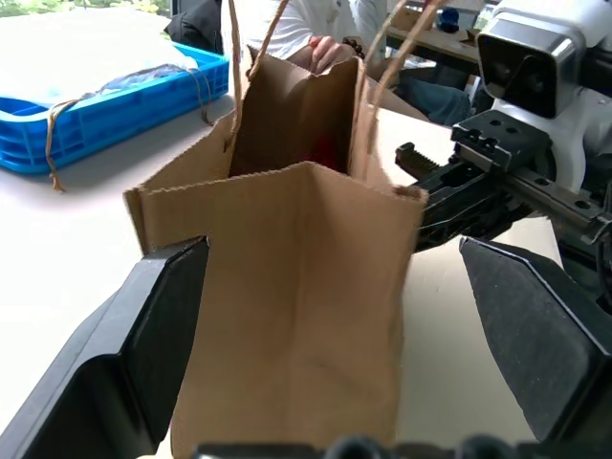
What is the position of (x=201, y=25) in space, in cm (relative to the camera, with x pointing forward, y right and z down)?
(91.3, -25.2, -50.3)

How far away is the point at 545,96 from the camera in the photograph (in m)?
0.17

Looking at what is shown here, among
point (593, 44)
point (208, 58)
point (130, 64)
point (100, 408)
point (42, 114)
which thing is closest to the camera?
point (100, 408)

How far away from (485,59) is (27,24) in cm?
50.1

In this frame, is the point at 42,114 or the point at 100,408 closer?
the point at 100,408

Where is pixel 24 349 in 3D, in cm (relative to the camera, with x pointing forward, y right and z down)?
(21.4, -16.1, 6.8)

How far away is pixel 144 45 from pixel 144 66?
34mm

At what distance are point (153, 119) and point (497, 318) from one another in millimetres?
466

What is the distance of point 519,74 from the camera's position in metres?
0.17

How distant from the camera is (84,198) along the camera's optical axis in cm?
33.4

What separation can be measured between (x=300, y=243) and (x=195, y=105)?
1.520 feet

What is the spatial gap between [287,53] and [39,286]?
2.480 ft

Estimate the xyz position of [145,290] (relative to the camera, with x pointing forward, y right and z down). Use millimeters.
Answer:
(69, -29, 11)

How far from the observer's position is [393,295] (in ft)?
0.36

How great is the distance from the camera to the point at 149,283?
2.78 inches

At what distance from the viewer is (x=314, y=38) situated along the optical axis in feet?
2.77

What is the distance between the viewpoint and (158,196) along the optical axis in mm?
97

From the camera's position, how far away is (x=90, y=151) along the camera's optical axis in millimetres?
385

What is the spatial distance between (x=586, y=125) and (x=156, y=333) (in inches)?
8.47

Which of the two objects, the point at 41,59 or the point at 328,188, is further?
the point at 41,59

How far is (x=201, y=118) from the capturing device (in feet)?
1.70

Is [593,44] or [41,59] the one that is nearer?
[593,44]

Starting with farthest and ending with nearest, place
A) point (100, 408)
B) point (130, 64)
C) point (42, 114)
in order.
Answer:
point (130, 64) → point (42, 114) → point (100, 408)
